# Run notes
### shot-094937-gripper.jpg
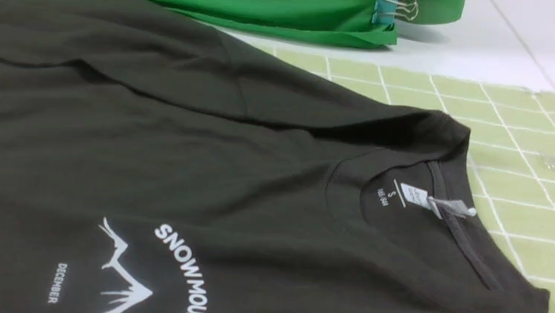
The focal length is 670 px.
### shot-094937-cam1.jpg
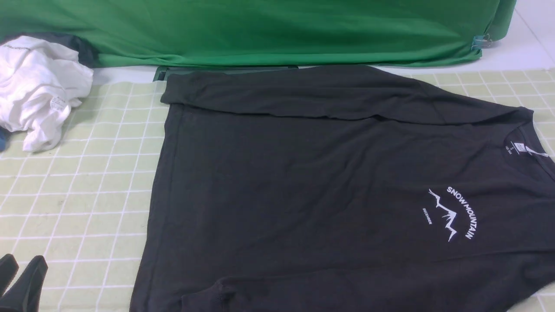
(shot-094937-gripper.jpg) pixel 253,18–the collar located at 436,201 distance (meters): 0.310
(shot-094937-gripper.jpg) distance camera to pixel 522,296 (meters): 0.372
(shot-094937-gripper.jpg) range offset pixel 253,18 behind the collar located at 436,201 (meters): 0.232
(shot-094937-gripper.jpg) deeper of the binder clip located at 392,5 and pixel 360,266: binder clip located at 392,5
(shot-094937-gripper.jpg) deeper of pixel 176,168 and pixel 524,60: pixel 524,60
